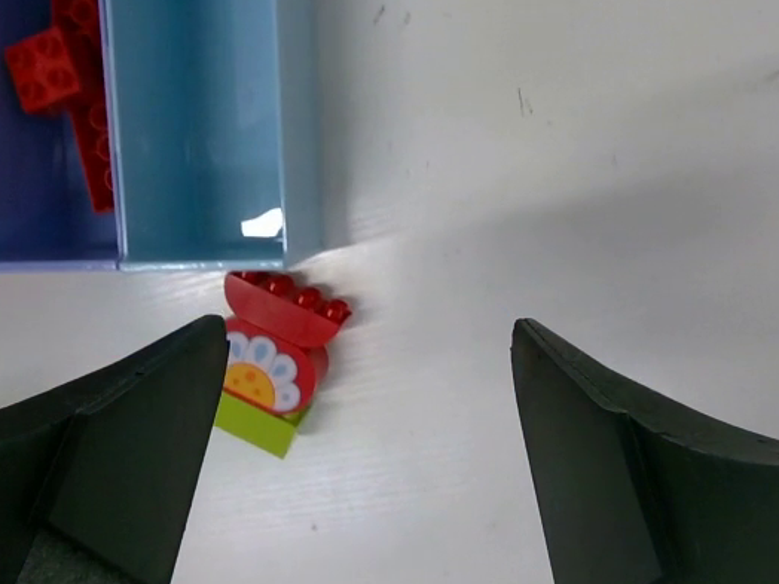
- Which vertical rule-of-thirds line is the small red plastic brick at (51,70) nearer to: left or right?
- left
- If something struck the small red plastic brick at (51,70) on its right as seen in the photo, would the small red plastic brick at (51,70) move toward the edge or the middle of the frame?
- the edge
